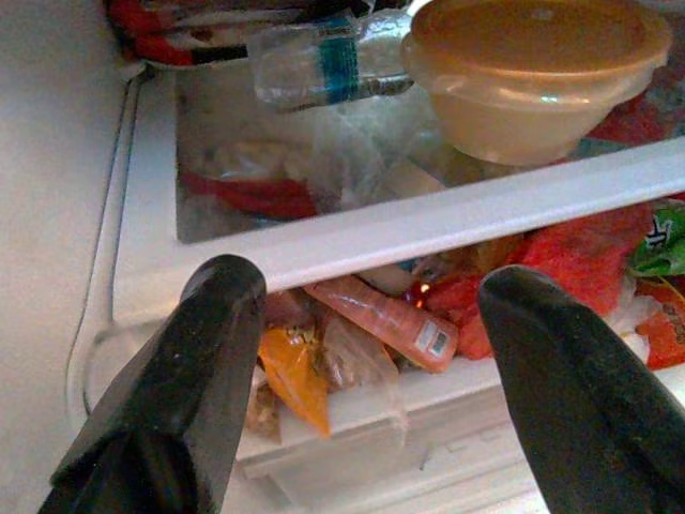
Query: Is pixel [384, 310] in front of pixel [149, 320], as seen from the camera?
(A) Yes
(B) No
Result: B
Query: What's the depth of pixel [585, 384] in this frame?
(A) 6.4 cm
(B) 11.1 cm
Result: A
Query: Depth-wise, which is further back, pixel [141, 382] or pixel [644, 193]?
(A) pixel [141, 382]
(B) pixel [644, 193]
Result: B
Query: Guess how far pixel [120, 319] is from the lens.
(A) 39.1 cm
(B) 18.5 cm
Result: B
